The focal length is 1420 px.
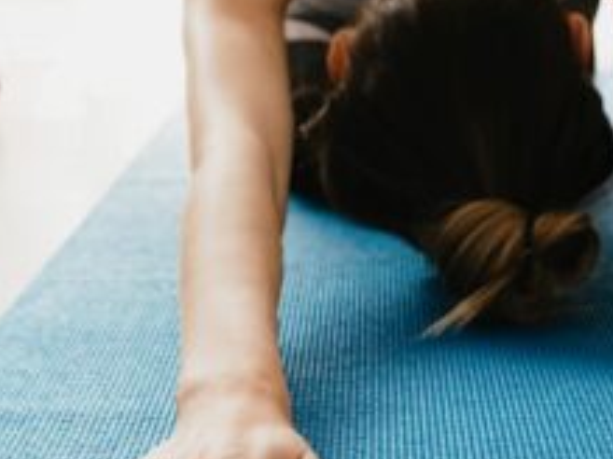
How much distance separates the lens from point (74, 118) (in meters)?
2.96

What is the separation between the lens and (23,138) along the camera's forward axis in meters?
2.78

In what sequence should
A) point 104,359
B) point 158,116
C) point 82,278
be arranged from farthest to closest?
point 158,116
point 82,278
point 104,359

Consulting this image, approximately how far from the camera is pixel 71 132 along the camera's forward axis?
2.81 m

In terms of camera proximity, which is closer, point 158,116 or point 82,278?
point 82,278

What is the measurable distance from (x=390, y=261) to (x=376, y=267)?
0.10 ft

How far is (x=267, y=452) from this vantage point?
110cm

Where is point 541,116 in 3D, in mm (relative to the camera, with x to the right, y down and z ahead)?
(238, -115, 1418)

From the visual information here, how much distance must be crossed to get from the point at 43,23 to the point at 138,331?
7.09 ft

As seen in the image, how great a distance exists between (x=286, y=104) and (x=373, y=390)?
12.7 inches

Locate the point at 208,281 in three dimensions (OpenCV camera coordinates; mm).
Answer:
(-86, 46, 1272)

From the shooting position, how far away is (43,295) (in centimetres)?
170

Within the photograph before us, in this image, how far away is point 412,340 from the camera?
150 cm

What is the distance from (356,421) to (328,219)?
796mm

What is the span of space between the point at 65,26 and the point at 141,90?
39 centimetres

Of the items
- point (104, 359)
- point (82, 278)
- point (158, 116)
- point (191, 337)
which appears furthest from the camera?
point (158, 116)

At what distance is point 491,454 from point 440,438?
0.19ft

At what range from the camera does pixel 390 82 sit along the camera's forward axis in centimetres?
142

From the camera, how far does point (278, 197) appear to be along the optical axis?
1393mm

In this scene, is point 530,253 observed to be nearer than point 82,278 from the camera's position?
Yes

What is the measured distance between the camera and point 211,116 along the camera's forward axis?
1420 mm

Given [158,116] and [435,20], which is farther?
[158,116]

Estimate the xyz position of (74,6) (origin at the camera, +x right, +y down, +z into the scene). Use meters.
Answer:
(-0.57, -0.55, 3.56)
